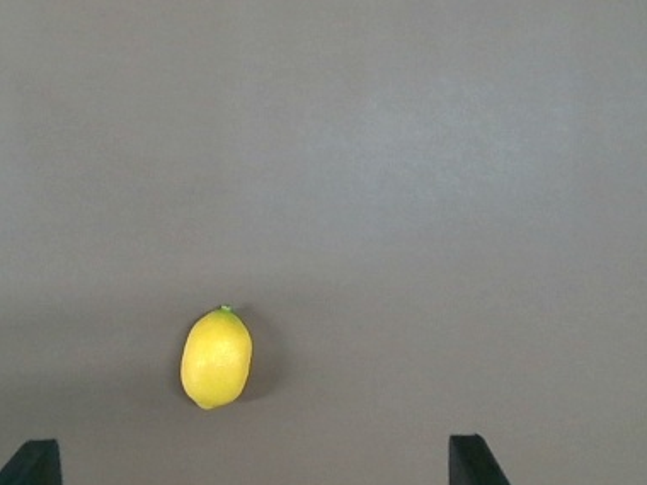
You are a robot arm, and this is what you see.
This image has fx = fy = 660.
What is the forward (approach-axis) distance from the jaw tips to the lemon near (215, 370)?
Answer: Approximately 39.6 centimetres
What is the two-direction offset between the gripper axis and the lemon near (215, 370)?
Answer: Left: 5.9 centimetres and down: 12.8 centimetres
